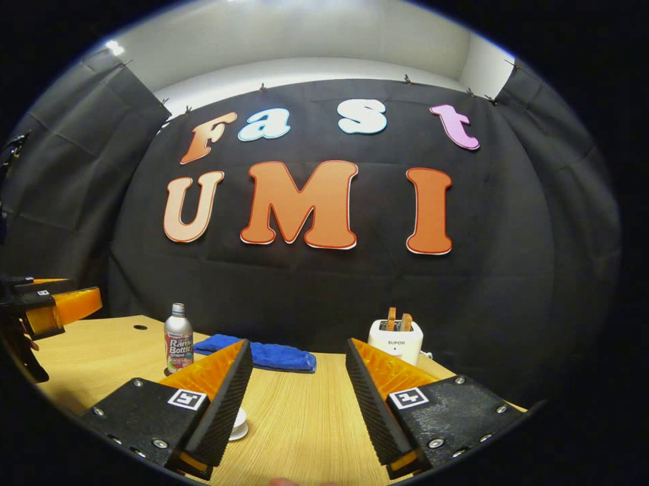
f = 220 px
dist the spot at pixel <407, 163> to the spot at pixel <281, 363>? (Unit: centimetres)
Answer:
about 75.0 cm
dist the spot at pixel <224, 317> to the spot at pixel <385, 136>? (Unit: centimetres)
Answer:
about 90.6 cm
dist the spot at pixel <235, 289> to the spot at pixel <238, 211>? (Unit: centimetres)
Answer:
about 30.0 cm
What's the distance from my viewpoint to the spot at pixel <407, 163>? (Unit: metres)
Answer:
about 0.604 m
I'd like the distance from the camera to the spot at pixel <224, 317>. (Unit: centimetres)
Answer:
about 63.5 cm
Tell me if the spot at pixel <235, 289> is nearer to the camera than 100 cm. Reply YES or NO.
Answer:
YES
